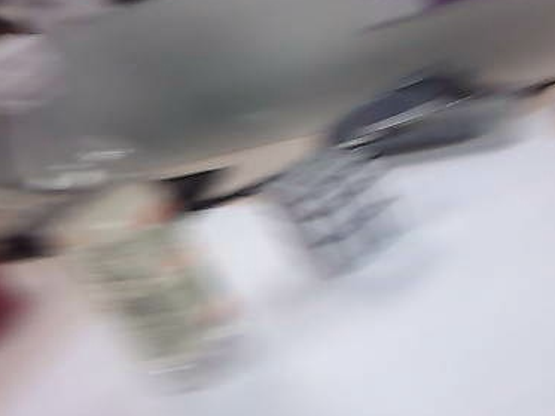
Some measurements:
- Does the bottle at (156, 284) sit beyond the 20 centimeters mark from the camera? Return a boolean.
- True
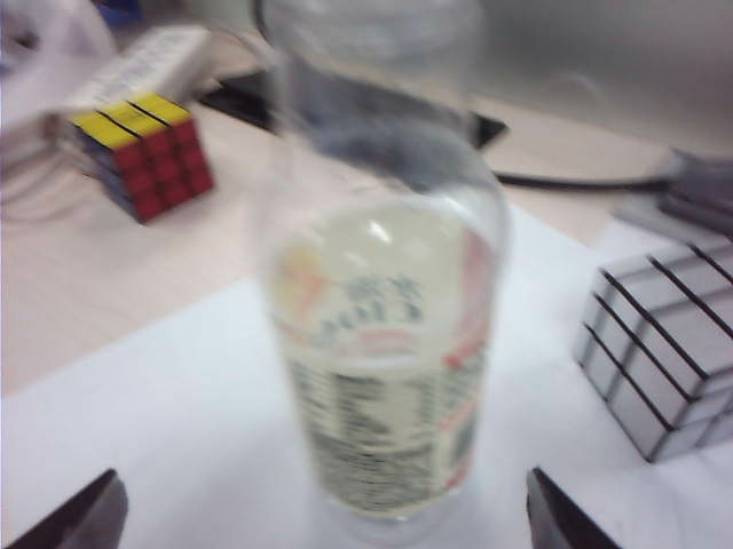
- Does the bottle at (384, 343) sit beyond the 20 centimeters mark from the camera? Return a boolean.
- False
